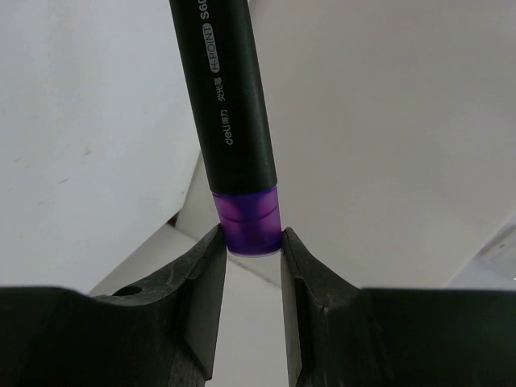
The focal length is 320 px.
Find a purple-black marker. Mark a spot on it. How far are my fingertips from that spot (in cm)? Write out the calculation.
Where the fingertips would meet: pixel (252, 232), depth: about 14.9 cm
Purple-black marker: pixel (214, 28), depth: about 9.6 cm
Forward = object depth - fingertip depth = 9.6 - 14.9 = -5.3 cm
Right of the fingertips: about -1.0 cm
Down from the fingertips: about -6.9 cm
Straight-line distance = sqrt(forward^2 + right^2 + down^2) = sqrt((-5.3)^2 + (-1.0)^2 + (-6.9)^2) = 8.8 cm
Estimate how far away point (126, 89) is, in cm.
33.1
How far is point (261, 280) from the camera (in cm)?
72.5
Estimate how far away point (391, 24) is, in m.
0.441
